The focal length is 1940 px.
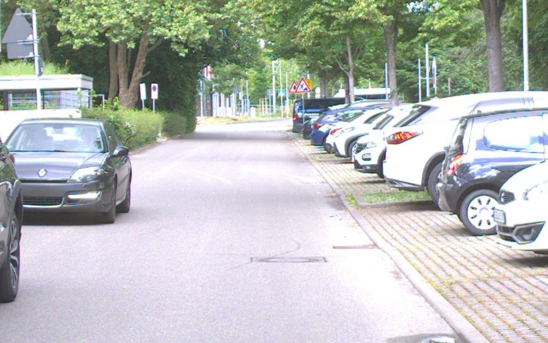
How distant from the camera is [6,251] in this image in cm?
1431

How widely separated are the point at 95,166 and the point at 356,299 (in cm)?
1028

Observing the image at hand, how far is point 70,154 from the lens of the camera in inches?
1063

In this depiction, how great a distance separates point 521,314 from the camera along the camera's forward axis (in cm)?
1452

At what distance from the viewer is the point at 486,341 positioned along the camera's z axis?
42.4ft

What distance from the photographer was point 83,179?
85.7 feet

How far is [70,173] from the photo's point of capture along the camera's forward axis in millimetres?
26080

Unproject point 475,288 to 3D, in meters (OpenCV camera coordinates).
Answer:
(1.74, 1.01, 16.75)

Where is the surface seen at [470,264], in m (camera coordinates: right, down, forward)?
(1.95, 0.91, 19.25)

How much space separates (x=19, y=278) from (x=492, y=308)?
3774mm

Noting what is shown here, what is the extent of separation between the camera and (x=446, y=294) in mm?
16528

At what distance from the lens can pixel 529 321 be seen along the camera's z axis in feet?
45.9

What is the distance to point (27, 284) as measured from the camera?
15.6 meters

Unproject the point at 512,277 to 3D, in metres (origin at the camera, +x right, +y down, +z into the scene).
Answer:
(2.17, 0.95, 17.62)
